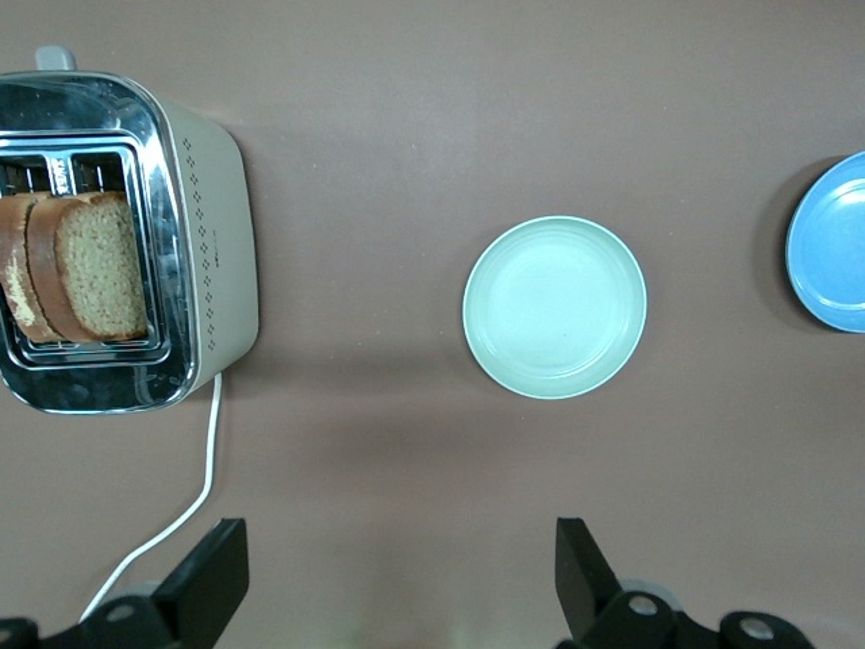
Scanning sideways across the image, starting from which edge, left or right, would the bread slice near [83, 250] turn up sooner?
Left.

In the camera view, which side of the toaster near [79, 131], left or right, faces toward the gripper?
Right.

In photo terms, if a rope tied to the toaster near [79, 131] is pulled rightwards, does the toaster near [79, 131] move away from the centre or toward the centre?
Toward the centre.

